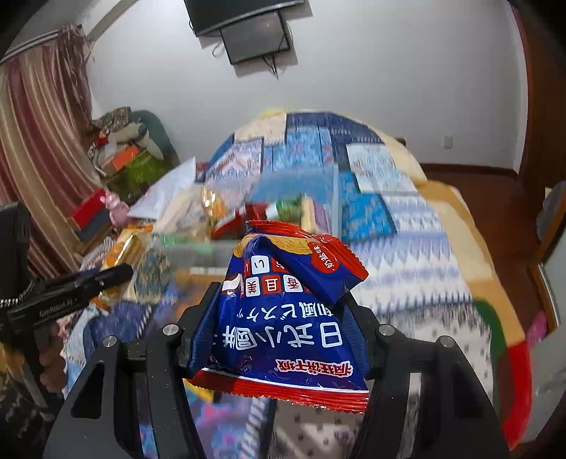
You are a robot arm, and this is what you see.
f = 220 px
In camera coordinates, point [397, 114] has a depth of one hundred fourteen centimetres.
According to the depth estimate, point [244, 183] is fifty-three centimetres from the camera.
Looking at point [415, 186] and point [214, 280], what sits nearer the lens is point [214, 280].
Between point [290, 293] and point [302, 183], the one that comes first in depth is point [290, 293].
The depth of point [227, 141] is seventy-five centimetres.
